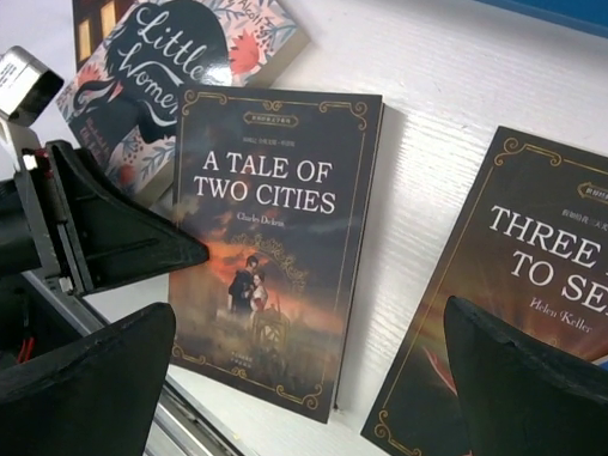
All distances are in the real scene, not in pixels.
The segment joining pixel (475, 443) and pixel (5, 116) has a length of 0.314 metres.
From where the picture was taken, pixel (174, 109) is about 0.365 metres away.
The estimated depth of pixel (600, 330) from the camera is 0.235 metres.
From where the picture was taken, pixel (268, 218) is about 0.320 metres away.
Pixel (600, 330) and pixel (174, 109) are 0.317 metres apart.
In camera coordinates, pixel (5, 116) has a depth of 0.297 metres.
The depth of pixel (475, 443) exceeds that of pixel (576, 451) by 0.048 metres.
